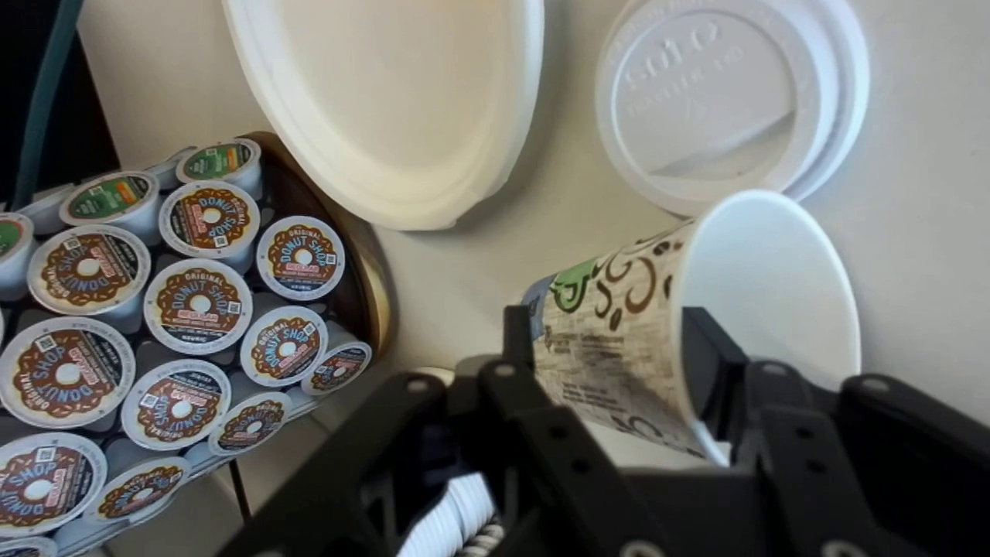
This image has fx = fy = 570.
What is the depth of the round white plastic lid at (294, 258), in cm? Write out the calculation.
Actual span ≈ 5.1 cm
Edges: (257, 258), (346, 258)
Span in pixels = 346 − 257 = 89 px
Depth = focal length × actual span / span in pixels = 570 × 5.1 / 89 = 32.7 cm
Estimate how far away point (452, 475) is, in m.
0.119
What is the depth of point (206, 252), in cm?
31.0
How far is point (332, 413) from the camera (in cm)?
53.9
